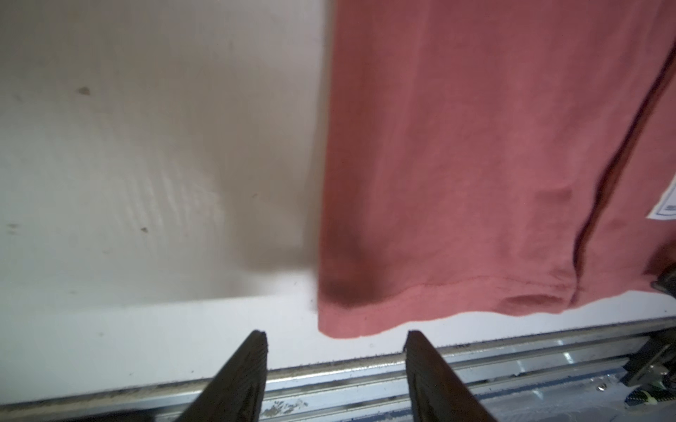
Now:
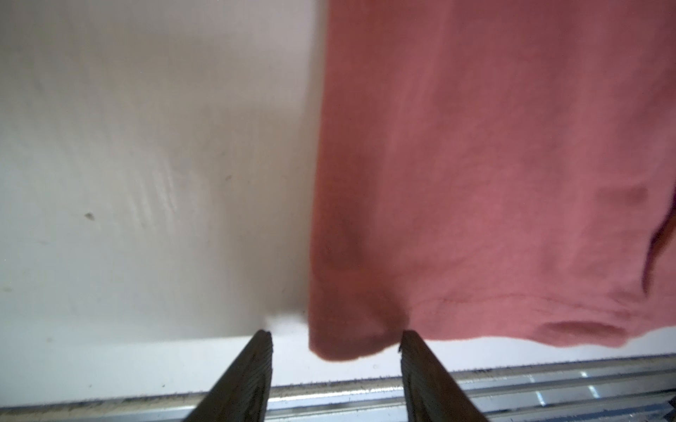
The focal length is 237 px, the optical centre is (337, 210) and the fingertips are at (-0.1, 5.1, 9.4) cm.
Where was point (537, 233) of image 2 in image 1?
[493, 227]
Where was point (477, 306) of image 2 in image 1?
[452, 288]
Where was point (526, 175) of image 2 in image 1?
[481, 183]
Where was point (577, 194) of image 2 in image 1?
[520, 196]
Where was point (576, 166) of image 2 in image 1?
[517, 176]
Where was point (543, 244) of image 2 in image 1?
[498, 235]
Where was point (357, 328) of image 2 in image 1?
[356, 311]
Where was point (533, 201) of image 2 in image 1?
[487, 203]
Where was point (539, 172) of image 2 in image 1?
[490, 181]
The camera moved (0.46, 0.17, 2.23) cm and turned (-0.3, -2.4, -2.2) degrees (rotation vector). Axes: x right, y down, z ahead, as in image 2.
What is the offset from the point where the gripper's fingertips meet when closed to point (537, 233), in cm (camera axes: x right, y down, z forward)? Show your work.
Match in image 1: (493, 227)
Lens distortion: small
Without the rotation = (493, 227) rotated by (0.3, 2.4, 2.2) degrees = (507, 233)
Parallax in x = 507 − 537 = -30 px
Pixels from centre = 507 − 337 = 170 px
Depth = (focal length × move right − pixels from centre × move ahead) / parallax = (237 × 0.46 − 170 × 2.23) / (-30) = (109.02 − 379.1) / (-30) = -270.08 / (-30) = 9.0 cm
Right of the camera = (x − centre x) × depth / focal length = (537 − 337) × 9.0 / 237 = 7.6 cm
Down from the camera = (y − centre y) × depth / focal length = (233 − 210) × 9.0 / 237 = 0.9 cm
Offset = (right, down, depth) − fingertips = (7.6, 0.9, 9.0) − (-0.1, 5.1, 9.4) = (7.7, -4.2, -0.4) cm
Would closing now pinch that exact spot? no
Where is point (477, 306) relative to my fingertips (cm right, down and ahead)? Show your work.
Match in image 1: (452, 288)
Lens distortion: small
Without the rotation = (452, 288) rotated by (0.3, 2.4, 2.2) degrees = (461, 293)
Parallax in x = 461 − 477 = -16 px
Pixels from centre = 461 − 337 = 124 px
Depth = (focal length × move right − pixels from centre × move ahead) / parallax = (237 × 0.46 − 124 × 2.23) / (-16) = (109.02 − 276.52) / (-16) = -167.5 / (-16) = 10.5 cm
Right of the camera ≈ 6.2 cm
Down from the camera ≈ 4.0 cm
Offset = (right, down, depth) − fingertips = (6.2, 4.0, 10.5) − (-0.1, 5.1, 9.4) = (6.3, -1.1, 1.1) cm
Would closing now pinch that exact spot? no
